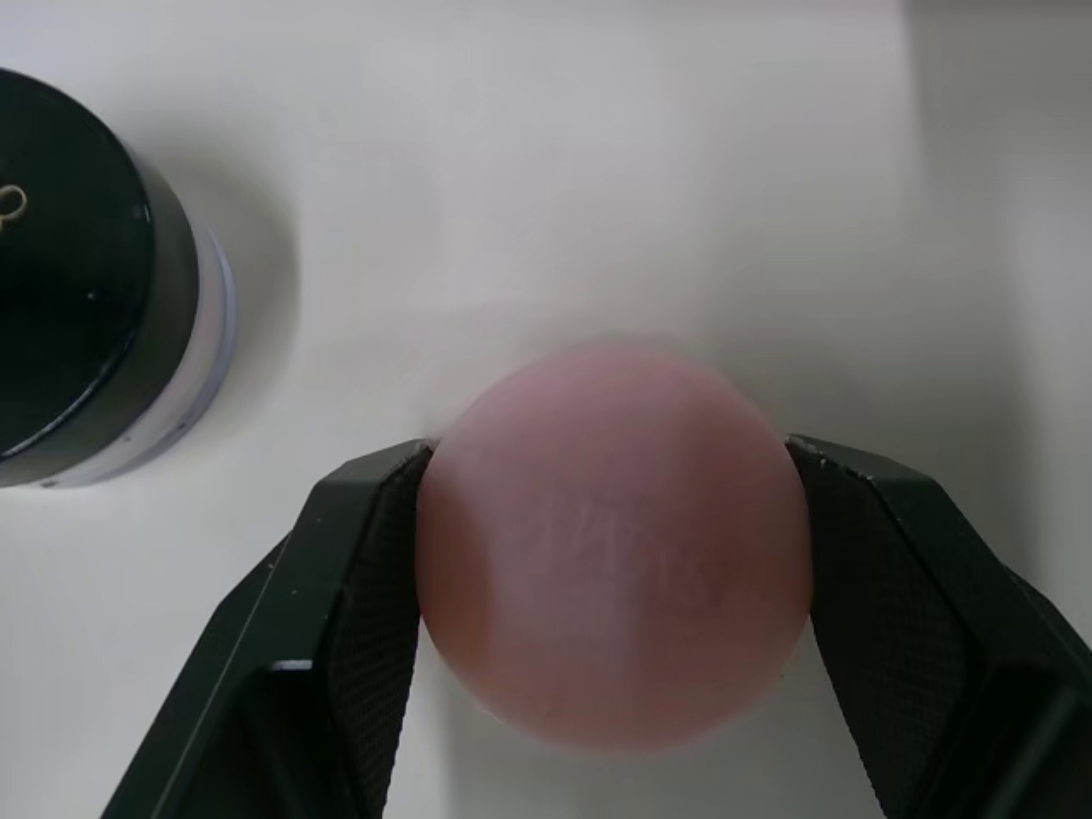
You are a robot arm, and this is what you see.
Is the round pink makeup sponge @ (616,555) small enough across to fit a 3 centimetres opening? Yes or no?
no
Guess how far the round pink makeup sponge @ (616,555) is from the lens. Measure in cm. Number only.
7.5
